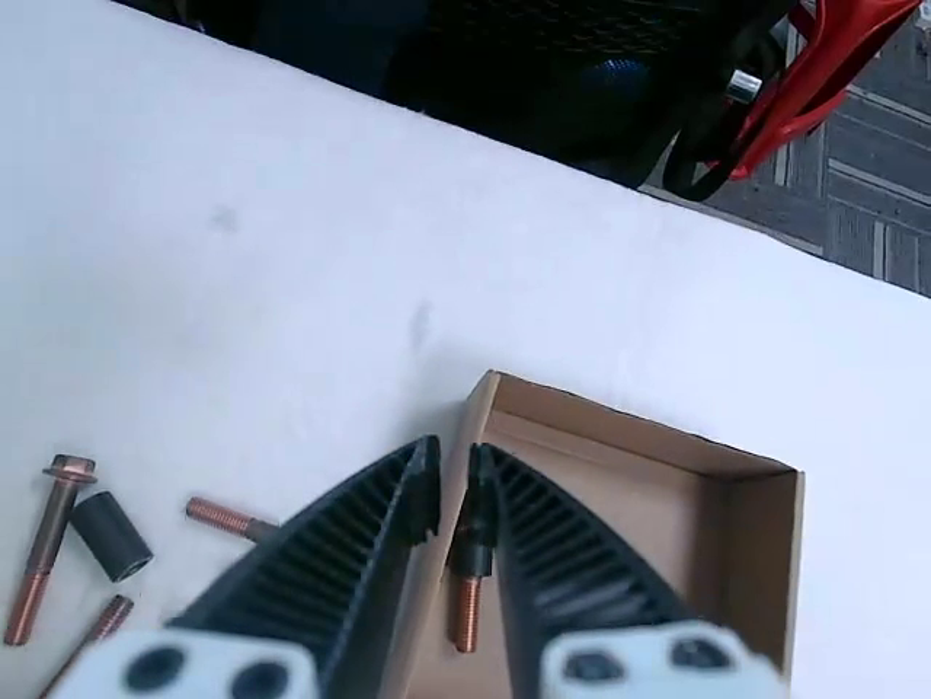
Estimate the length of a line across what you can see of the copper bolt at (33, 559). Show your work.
Physical size ≈ 6.8 cm
Edge pixels: (7, 624), (76, 457)
Size in the image = √((76 - 7)² + (624 - 457)²) = 181 px
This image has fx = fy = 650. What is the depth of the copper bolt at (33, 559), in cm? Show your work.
Distance from the camera = focal length · physical size / size in the image = 650 · 6.8 / 181 = 24.4 cm
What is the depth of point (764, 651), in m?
0.28
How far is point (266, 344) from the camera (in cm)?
30.4
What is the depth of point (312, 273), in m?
0.32
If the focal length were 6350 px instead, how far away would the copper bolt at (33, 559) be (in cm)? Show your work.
Distance from the camera = focal length · physical size / size in the image = 6350 · 6.8 / 181 = 238.6 cm
